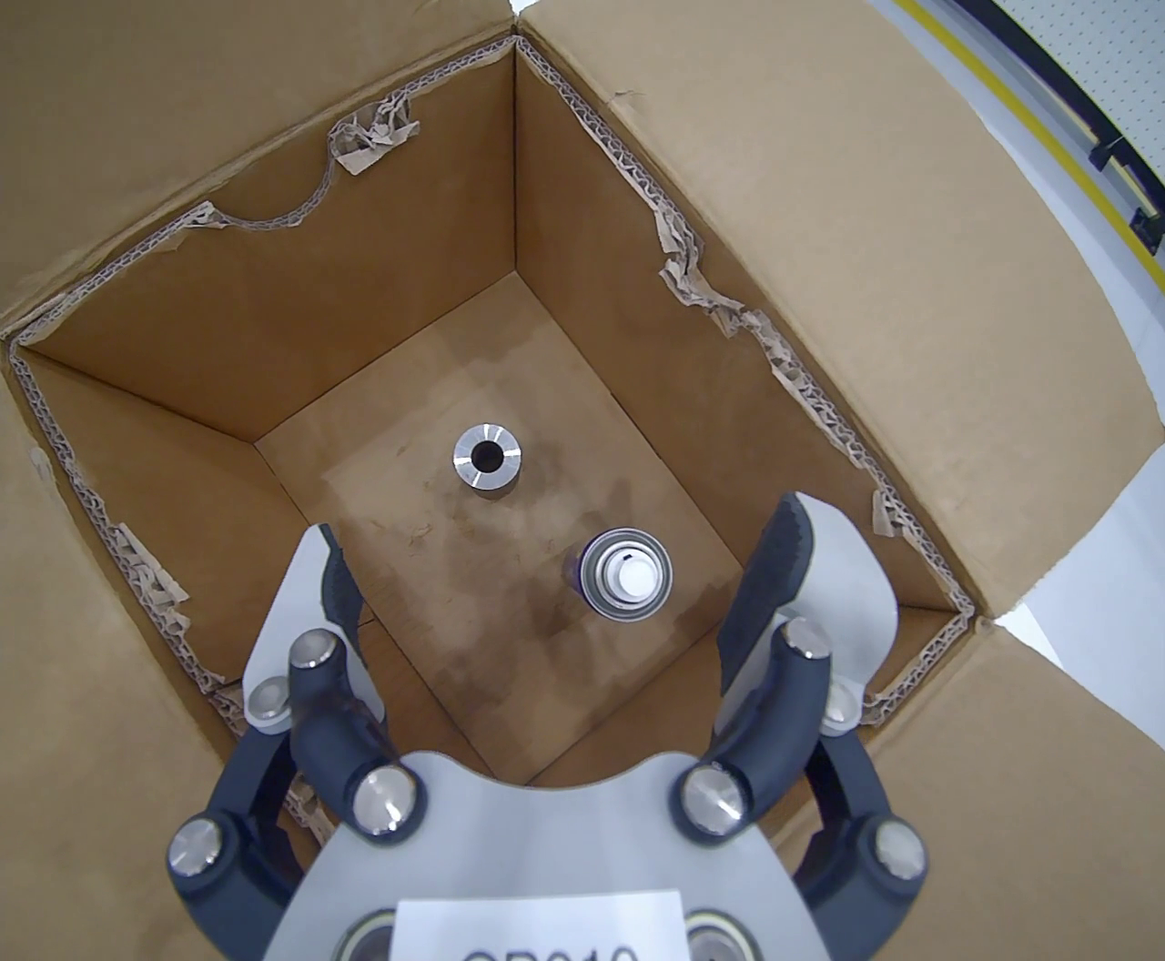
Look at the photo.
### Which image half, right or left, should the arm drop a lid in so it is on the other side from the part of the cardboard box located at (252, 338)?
right

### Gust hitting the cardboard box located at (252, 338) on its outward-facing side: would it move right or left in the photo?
right

